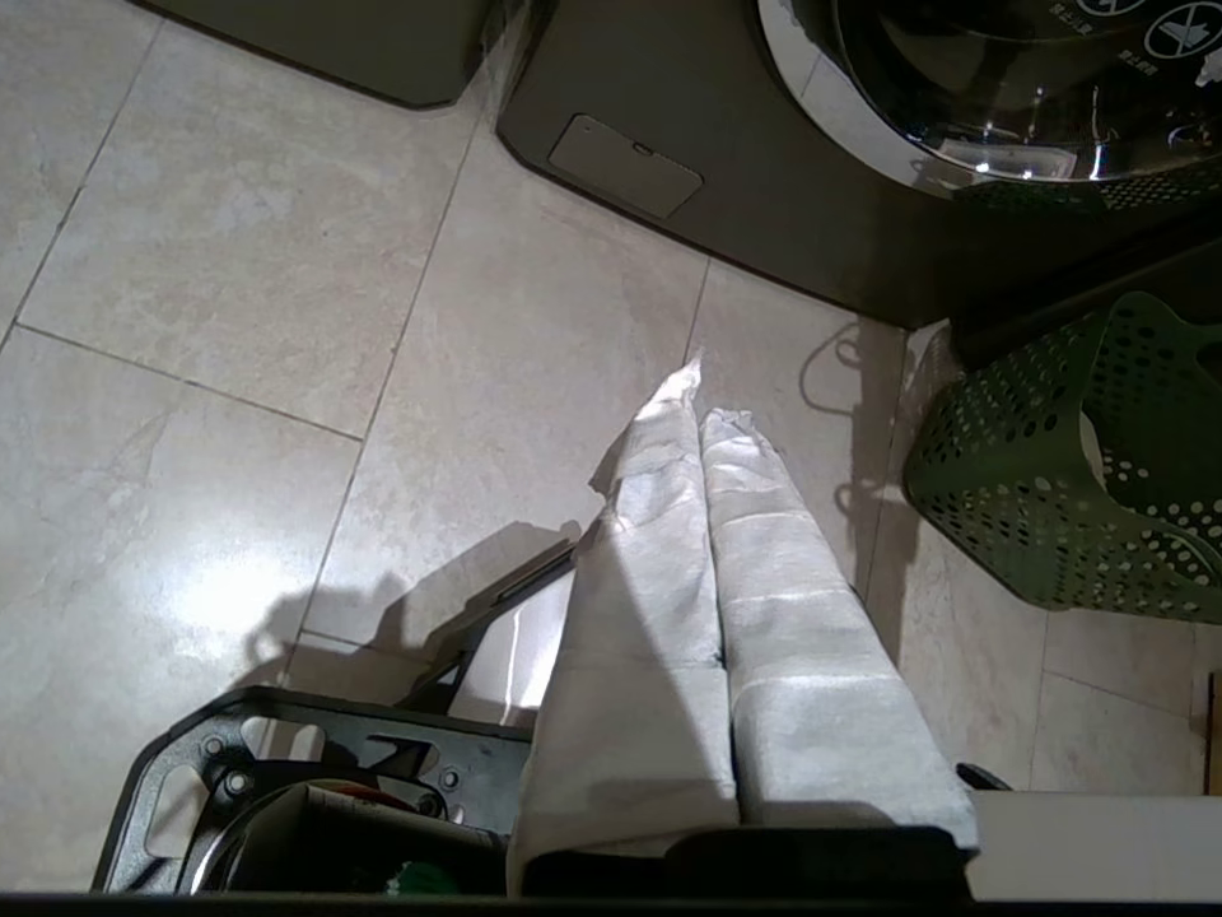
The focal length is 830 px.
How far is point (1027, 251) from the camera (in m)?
0.99
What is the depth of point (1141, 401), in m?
1.11
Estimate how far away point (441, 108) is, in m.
1.00
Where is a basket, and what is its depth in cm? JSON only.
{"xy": [1160, 543], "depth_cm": 91.8}
